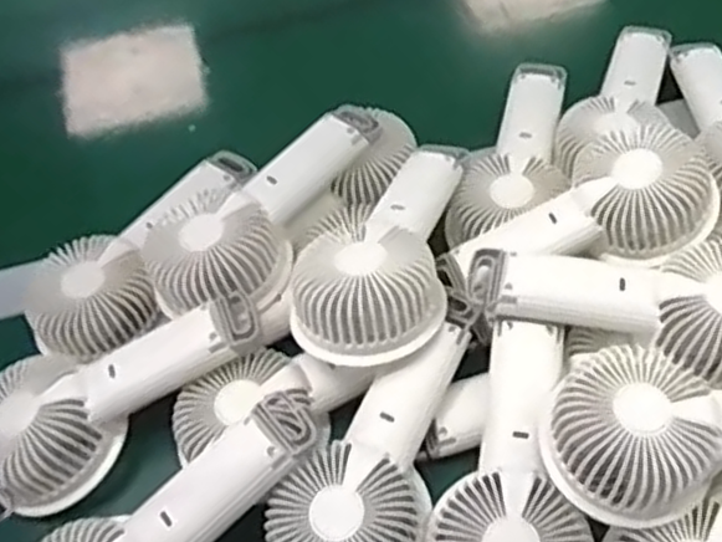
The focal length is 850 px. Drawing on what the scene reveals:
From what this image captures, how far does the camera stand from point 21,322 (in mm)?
593

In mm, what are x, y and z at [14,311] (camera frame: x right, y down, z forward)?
(-231, 27, 589)

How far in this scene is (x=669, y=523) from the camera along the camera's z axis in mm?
415

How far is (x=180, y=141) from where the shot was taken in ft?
2.66

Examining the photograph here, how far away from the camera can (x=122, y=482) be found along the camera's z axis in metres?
0.51

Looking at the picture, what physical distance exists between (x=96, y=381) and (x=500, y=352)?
229 millimetres

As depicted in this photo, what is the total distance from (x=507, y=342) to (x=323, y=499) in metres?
0.13

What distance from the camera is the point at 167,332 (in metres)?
0.50

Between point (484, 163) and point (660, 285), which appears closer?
point (660, 285)

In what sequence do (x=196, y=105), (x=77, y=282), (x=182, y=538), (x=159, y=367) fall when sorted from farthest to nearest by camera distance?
(x=196, y=105) > (x=77, y=282) > (x=159, y=367) > (x=182, y=538)

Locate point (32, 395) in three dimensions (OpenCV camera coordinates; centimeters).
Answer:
(-18.4, 7.1, 49.7)

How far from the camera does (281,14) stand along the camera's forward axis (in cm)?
77.8

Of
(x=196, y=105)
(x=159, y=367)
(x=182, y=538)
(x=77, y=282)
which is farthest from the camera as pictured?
(x=196, y=105)

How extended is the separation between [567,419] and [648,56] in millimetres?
350

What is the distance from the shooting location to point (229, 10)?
786mm

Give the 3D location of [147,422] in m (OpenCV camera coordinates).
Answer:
(-0.124, 0.088, 0.508)

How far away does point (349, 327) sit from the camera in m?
0.46

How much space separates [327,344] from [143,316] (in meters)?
0.15

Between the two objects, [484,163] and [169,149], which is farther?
[169,149]

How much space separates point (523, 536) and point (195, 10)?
0.58m

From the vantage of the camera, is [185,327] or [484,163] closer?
[185,327]

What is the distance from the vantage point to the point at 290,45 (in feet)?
2.58

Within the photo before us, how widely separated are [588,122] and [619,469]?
0.892 feet
